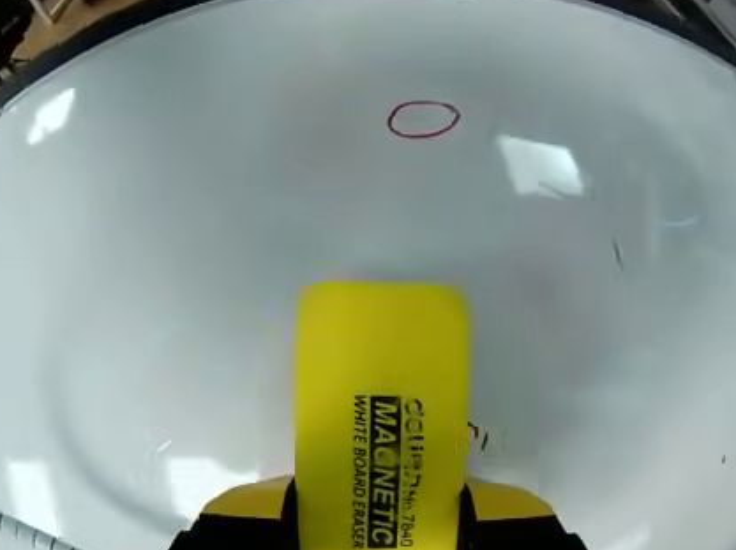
- direct distance point (683, 362)–the eraser located at (382, 422): 17 cm
- direct distance point (233, 198)–point (569, 490): 19 cm
- direct distance point (383, 312)–point (394, 104): 12 cm
- direct distance point (341, 9)–point (403, 48): 6 cm
- the eraser located at (382, 422) distance from viewpoint: 9 cm
- camera-to-point (683, 362) distance: 14 cm
- distance camera to point (341, 9): 20 cm
- range to point (394, 104): 17 cm
